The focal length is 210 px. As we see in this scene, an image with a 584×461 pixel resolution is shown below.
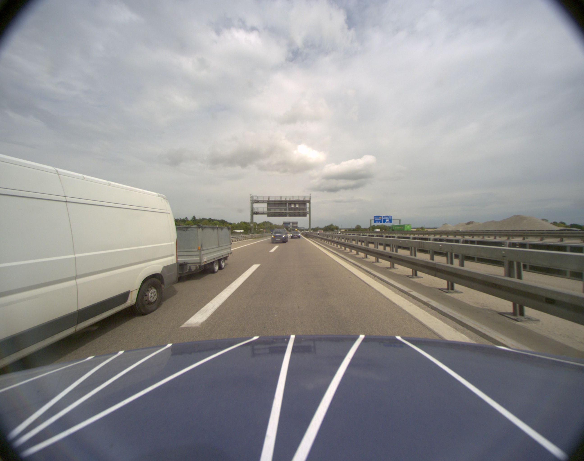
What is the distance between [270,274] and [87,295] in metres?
5.36

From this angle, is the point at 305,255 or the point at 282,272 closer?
the point at 282,272

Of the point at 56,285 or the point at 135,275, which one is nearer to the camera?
the point at 56,285

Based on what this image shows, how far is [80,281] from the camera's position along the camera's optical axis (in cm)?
267

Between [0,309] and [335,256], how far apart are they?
11.7 meters

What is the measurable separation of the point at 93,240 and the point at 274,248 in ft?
52.5

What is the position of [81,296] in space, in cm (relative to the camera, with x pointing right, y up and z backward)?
(-276, -83, -267)

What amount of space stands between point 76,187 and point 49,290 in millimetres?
1384

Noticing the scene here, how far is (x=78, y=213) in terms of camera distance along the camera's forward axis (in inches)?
108

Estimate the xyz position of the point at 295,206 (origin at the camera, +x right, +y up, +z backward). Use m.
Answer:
(0.46, 6.81, -52.92)

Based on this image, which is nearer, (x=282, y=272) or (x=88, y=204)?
(x=88, y=204)

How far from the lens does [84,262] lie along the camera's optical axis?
109 inches

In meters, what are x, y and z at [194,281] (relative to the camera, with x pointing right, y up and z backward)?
(-3.43, -1.67, -7.09)

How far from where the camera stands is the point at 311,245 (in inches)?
851

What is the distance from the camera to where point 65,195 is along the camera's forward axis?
8.63 ft

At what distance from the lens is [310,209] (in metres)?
52.2

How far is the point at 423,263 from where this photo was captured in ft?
31.8

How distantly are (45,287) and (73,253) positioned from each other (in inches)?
19.1

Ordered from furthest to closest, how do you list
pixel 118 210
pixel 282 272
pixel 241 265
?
pixel 241 265 → pixel 282 272 → pixel 118 210

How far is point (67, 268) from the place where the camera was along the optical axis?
255cm

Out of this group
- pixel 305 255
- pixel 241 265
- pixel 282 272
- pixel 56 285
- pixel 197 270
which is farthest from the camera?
pixel 305 255

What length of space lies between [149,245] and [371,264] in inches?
315

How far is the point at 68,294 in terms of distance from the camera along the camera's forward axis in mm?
2528
